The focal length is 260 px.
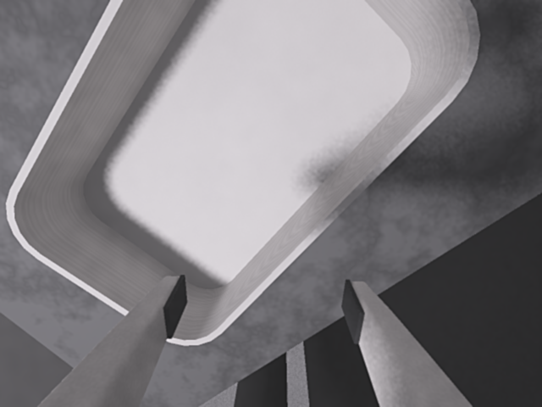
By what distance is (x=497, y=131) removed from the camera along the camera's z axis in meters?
0.188

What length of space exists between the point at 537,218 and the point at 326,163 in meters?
0.631

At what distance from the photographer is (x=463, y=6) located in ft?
0.383

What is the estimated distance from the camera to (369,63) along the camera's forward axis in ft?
0.576

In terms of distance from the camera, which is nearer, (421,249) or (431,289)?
(421,249)

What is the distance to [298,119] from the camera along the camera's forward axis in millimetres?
188

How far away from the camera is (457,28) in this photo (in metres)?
0.125

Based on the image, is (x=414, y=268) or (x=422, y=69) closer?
(x=422, y=69)

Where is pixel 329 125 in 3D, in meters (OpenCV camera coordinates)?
(0.042, -0.056, 0.188)

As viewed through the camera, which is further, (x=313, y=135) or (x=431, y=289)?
(x=431, y=289)

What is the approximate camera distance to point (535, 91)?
0.589ft

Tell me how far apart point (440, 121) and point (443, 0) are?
0.282ft

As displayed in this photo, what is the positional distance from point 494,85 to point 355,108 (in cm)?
9.4

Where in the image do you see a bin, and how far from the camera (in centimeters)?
(228,140), 19.4 centimeters

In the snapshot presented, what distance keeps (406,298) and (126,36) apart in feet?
2.283

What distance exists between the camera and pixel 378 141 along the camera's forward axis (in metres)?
0.161

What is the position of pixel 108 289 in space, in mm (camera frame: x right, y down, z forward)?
(-109, 58, 176)

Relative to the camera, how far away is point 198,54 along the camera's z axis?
178mm
